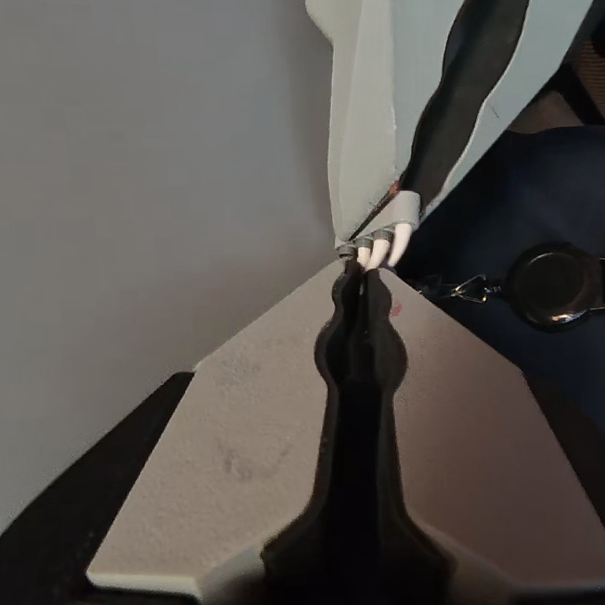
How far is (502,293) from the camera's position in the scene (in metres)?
0.199

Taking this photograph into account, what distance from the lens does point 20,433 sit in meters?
0.109

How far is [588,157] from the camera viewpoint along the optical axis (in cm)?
22.6

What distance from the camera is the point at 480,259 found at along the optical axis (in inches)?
8.52

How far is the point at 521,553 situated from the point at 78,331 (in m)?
0.092

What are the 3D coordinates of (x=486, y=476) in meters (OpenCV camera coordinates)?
(0.025, 0.024, 0.074)

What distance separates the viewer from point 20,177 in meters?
0.119

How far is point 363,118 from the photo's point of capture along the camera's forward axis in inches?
5.01

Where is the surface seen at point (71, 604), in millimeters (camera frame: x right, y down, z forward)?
(-25, 33, 65)

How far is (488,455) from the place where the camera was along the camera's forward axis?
7.7 centimetres

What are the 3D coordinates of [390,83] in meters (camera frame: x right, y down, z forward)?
(0.020, -0.046, 0.121)

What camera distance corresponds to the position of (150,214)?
0.438ft

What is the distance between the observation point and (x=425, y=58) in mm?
121
